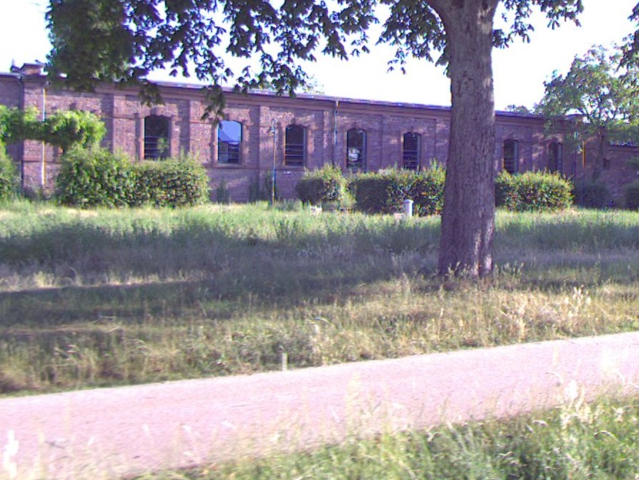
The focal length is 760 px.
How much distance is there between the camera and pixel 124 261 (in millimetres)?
10824

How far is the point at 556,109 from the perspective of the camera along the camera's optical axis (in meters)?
53.0

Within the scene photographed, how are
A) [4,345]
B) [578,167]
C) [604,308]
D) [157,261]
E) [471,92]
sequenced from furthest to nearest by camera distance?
[578,167] → [157,261] → [471,92] → [604,308] → [4,345]

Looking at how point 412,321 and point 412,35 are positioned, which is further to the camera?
point 412,35

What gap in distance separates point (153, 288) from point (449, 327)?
143 inches

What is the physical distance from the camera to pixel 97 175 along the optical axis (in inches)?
1177

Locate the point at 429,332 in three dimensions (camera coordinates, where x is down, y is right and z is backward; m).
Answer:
(0.84, 1.05, -7.13)

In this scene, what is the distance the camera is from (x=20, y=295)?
28.9 ft

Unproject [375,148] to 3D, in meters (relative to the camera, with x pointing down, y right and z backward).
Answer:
(-5.91, 3.85, -50.69)

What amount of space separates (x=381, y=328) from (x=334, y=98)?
1689 inches

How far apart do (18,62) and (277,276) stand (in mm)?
37081

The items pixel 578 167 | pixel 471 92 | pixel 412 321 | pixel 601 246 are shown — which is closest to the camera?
pixel 412 321

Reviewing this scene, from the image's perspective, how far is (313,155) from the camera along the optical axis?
48956mm

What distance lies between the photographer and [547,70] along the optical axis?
182ft

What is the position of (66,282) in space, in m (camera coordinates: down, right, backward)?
(0.50, -3.14, -10.08)

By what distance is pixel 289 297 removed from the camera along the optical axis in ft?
27.0

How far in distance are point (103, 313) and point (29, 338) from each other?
1.01 m

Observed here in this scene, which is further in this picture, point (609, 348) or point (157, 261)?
point (157, 261)

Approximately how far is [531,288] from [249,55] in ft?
15.2

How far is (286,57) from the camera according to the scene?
39.1 feet

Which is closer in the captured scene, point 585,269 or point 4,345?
point 4,345

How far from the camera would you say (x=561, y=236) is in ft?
47.6

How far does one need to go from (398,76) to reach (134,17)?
5399mm
